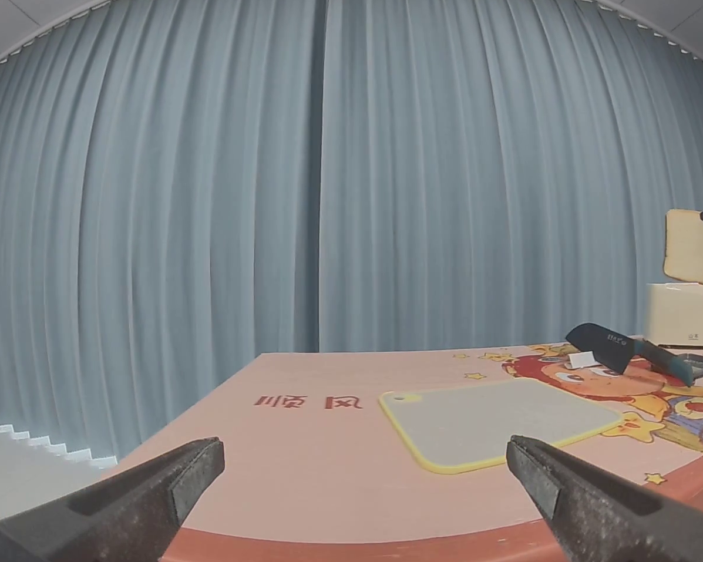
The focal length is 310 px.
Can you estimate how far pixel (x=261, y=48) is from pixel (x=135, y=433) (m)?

1.94

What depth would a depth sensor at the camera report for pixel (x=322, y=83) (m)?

1.22

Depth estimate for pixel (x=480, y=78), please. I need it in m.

1.24

